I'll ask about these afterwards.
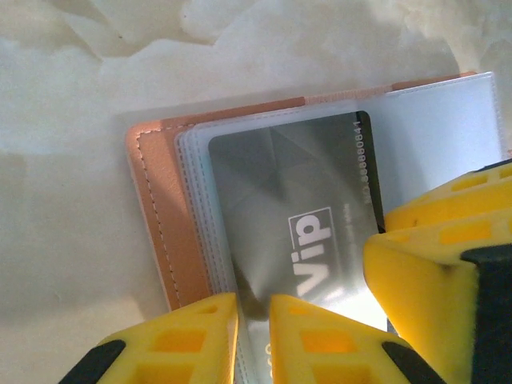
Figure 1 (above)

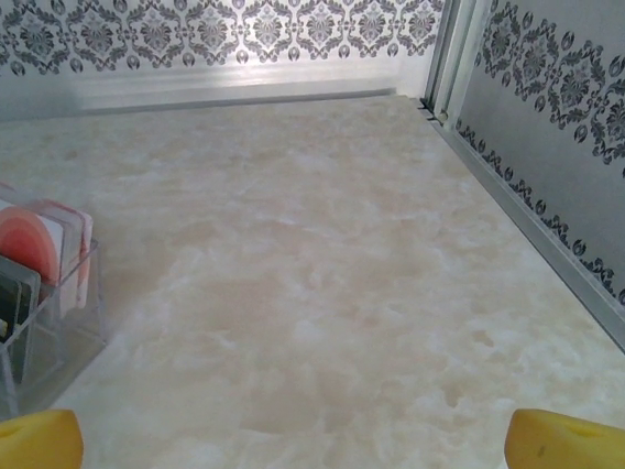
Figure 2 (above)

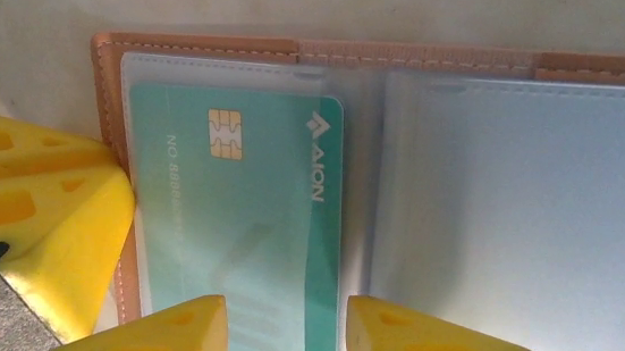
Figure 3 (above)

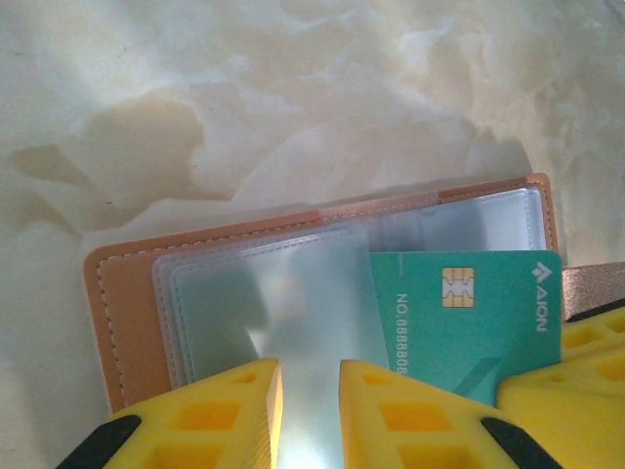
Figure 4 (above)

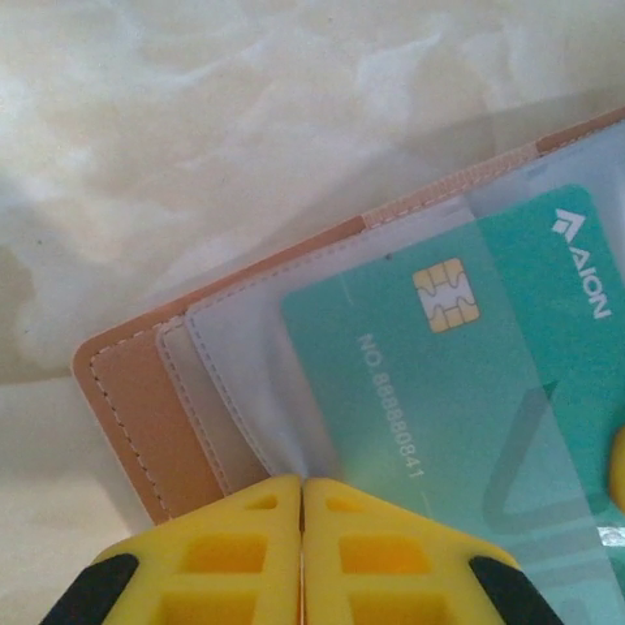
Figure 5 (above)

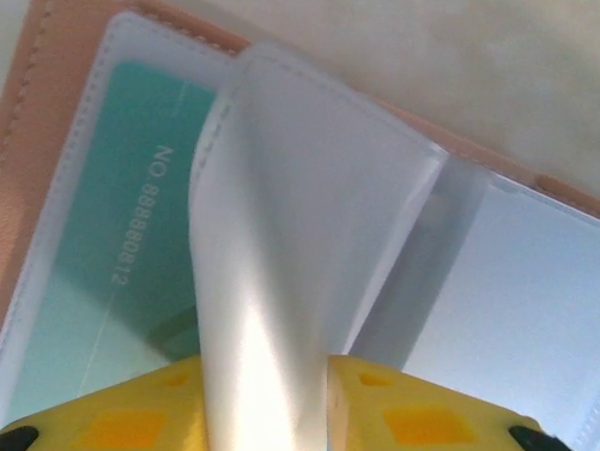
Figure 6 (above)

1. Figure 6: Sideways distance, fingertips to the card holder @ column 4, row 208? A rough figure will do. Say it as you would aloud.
left by five centimetres
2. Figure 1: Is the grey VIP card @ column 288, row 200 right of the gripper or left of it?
right
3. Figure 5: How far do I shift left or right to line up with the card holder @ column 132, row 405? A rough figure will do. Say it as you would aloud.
left by three centimetres
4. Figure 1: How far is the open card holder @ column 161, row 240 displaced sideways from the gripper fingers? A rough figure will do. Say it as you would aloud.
left by three centimetres
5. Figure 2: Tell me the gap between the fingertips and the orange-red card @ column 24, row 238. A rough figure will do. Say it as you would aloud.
twenty centimetres
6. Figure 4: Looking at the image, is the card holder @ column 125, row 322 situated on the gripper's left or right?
left
